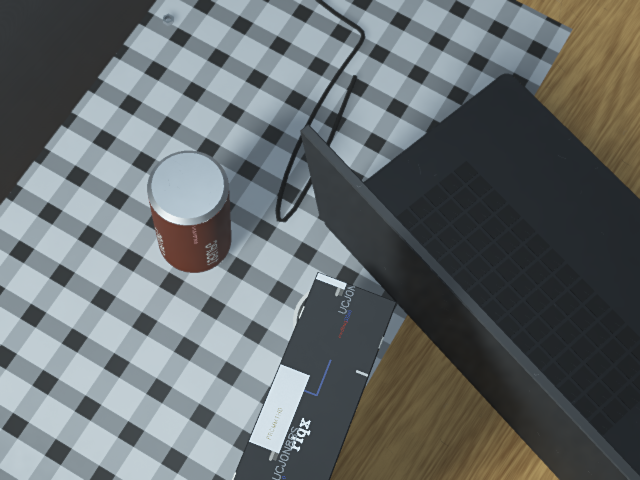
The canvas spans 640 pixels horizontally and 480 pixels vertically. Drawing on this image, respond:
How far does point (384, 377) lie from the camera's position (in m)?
0.98

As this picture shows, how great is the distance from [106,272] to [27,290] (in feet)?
0.23

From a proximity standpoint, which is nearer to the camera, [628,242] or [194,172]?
[194,172]

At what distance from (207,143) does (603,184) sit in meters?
0.37

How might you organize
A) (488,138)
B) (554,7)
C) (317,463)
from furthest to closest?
1. (554,7)
2. (488,138)
3. (317,463)

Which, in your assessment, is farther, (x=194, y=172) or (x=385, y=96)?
(x=385, y=96)

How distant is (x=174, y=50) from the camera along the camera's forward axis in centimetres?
108.7

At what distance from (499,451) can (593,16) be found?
45.6cm

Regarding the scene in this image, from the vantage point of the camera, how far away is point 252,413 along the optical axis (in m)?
0.96

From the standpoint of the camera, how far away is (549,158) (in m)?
1.05

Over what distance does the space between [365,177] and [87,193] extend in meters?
0.26

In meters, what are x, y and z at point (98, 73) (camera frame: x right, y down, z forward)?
(-0.340, -0.256, 1.720)

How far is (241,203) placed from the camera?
103.2cm

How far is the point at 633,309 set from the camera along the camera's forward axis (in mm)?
1002

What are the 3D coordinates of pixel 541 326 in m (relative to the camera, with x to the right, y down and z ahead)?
(0.196, 0.076, 0.990)

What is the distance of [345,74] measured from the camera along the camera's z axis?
108.8 cm

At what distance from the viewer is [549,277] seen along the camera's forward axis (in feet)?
3.31

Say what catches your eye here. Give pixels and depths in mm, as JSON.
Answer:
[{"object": "can", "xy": [191, 210], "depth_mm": 895}]
